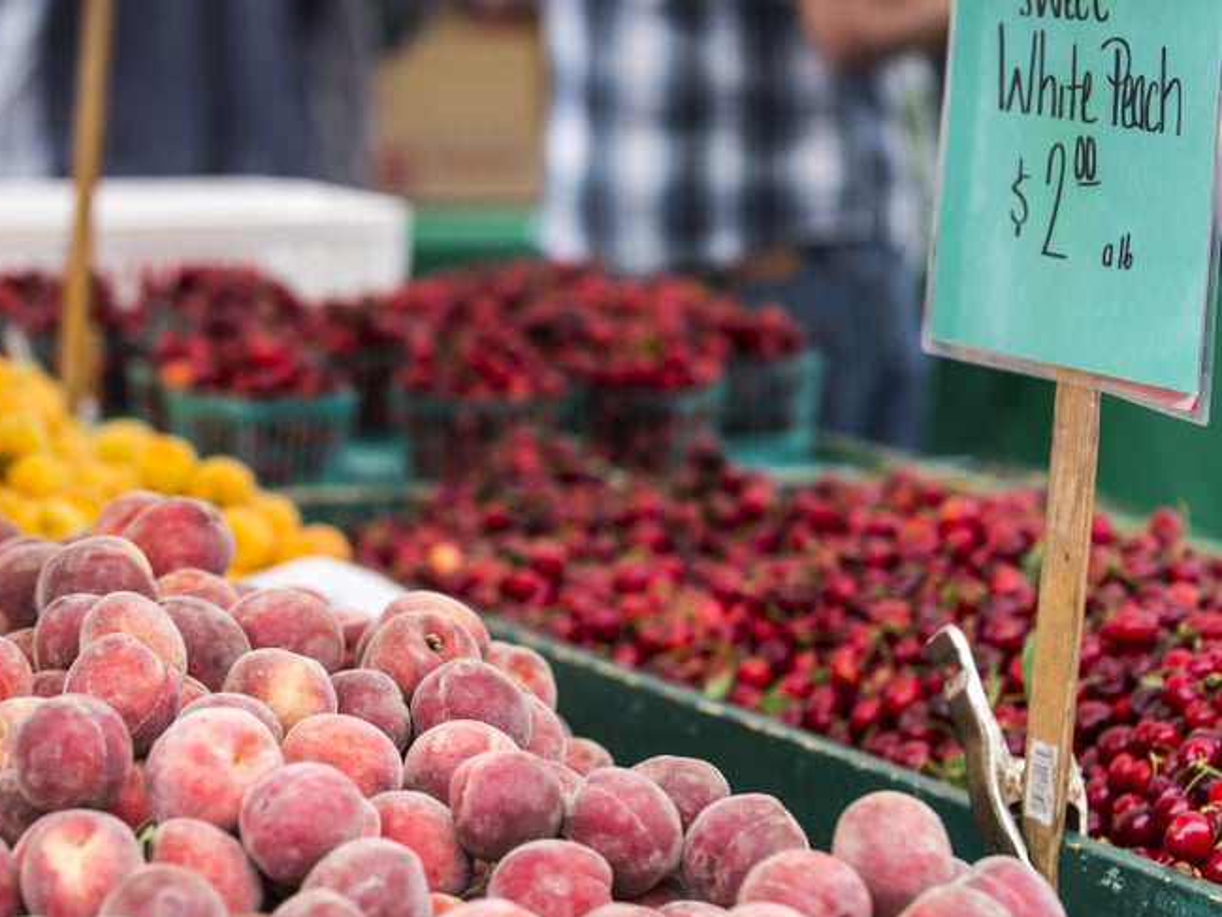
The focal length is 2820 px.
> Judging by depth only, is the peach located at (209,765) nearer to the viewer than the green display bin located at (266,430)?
Yes
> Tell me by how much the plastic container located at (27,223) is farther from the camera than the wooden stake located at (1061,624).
4.9 feet
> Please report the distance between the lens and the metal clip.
4.6 feet
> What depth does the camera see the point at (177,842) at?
4.0 feet
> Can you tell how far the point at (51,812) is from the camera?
4.0 feet
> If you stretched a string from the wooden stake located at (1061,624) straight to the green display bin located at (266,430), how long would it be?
3.4 feet
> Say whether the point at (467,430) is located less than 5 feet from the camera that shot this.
No
